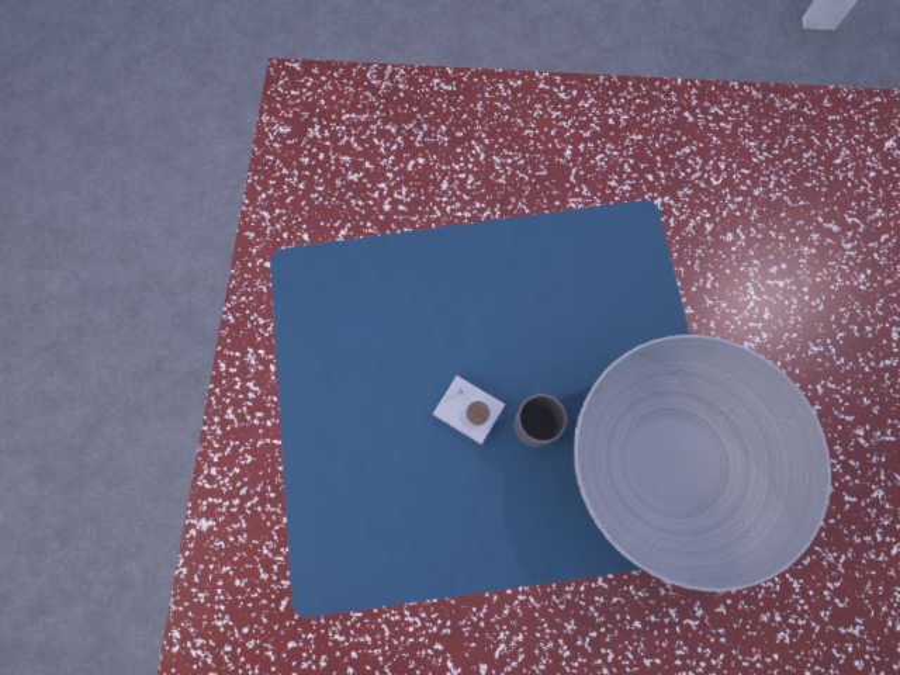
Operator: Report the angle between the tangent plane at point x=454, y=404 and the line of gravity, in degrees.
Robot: 90°
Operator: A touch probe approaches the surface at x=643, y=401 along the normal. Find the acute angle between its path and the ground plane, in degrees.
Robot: 55°
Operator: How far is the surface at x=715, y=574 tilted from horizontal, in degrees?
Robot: 64°
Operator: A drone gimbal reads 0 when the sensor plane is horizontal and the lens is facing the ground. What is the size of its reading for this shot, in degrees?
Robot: 15°
